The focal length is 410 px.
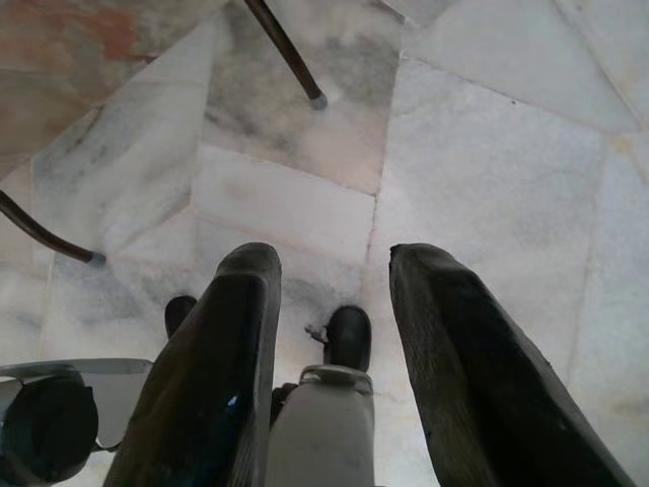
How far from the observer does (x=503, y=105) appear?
2.070ft

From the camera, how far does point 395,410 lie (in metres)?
0.63

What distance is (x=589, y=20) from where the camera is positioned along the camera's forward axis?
0.62m

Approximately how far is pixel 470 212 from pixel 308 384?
1.456 ft

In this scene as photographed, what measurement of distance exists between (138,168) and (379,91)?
1.363 feet

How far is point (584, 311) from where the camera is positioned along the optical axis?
0.61 meters

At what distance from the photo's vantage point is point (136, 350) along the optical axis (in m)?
0.67

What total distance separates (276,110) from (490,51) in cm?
34.7

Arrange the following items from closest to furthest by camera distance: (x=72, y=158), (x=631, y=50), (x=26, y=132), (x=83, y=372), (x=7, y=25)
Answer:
(x=7, y=25) → (x=83, y=372) → (x=26, y=132) → (x=631, y=50) → (x=72, y=158)

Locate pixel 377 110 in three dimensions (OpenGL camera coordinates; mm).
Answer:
(84, 199, -642)

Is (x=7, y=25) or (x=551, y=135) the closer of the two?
(x=7, y=25)

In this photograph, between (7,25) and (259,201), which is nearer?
(7,25)

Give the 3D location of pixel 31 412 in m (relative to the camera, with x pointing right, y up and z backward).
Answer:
(-0.221, -0.133, -0.306)

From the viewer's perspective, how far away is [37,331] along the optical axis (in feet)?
2.30

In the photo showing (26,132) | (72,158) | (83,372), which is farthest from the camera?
(72,158)

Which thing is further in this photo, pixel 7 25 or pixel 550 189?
pixel 550 189

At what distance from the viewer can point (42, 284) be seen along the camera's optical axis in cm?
69.9

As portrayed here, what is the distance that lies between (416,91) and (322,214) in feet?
0.79

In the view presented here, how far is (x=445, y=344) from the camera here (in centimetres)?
6.5

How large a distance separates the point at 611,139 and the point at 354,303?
46.6 centimetres

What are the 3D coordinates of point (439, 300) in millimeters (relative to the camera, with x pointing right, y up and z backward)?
(20, -11, -69)

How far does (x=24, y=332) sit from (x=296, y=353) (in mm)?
480

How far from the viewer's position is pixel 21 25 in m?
0.34
